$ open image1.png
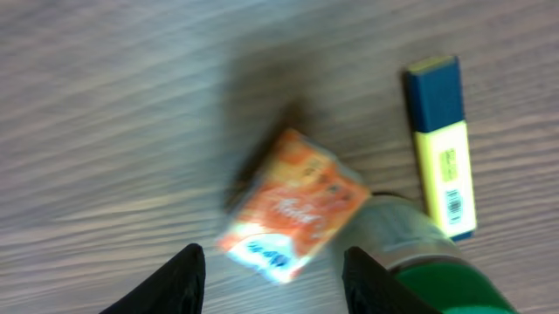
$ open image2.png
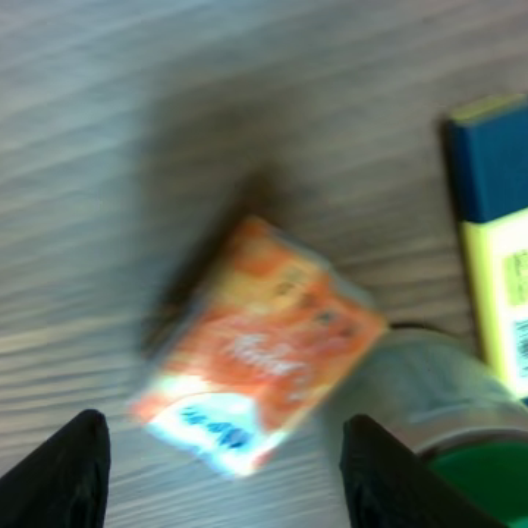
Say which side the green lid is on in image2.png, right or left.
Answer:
right
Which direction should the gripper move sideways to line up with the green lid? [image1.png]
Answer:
right
